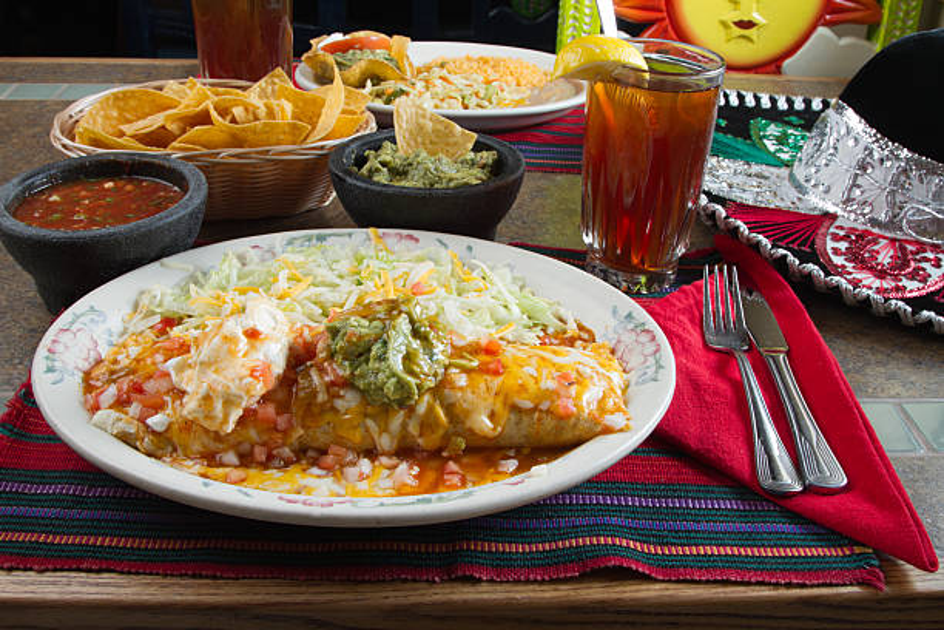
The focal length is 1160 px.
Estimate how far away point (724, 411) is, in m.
0.605
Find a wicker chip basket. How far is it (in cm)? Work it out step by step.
Pixel: (235, 165)
Edge pixels: (53, 125), (333, 190)
Size in pixels = √((333 - 53)² + (190 - 125)²) = 287 px
True size ≈ 19.0 cm
Depth = focal length · true size / size in pixels = 1160 · 19.0 / 287 = 76.8 cm
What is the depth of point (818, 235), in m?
0.766
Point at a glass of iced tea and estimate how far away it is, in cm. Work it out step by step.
Pixel: (648, 162)
Edge pixels: (623, 289), (673, 42)
Size in pixels = √((673 - 623)² + (289 - 42)²) = 252 px
True size ≈ 15.4 cm
Depth = focal length · true size / size in pixels = 1160 · 15.4 / 252 = 70.9 cm
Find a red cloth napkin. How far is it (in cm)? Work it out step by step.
Pixel: (826, 396)
Edge pixels: (674, 294), (930, 569)
Size in pixels = √((930 - 674)² + (569 - 294)²) = 376 px
True size ≈ 19.3 cm
Depth = focal length · true size / size in pixels = 1160 · 19.3 / 376 = 59.5 cm
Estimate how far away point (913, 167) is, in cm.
76.6
